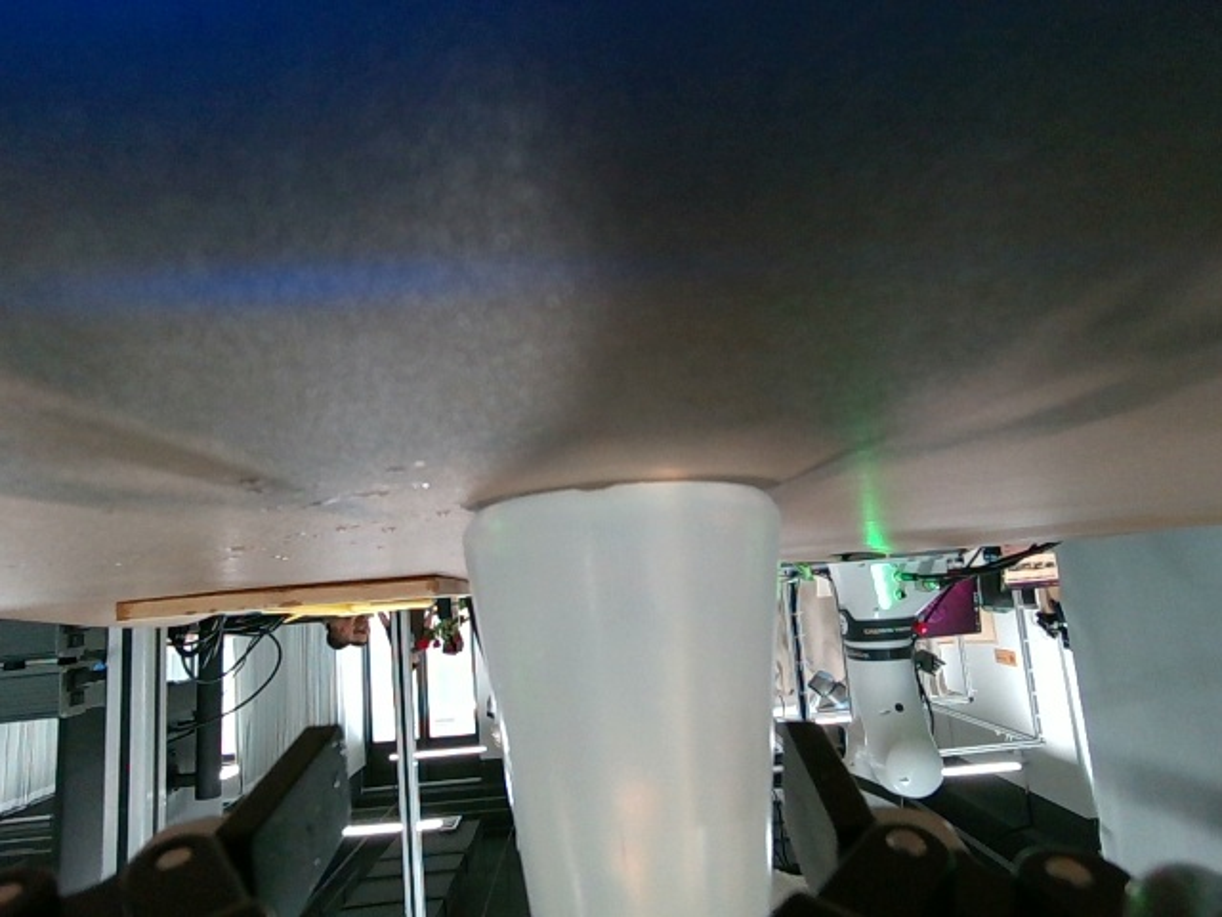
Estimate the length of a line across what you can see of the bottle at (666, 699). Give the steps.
Actual size: about 5.8 cm
Edges: (495, 699), (772, 699)
Size in pixels = 772 - 495 = 277 px
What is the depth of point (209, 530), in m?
0.179
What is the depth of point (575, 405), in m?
0.086
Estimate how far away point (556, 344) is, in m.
0.065
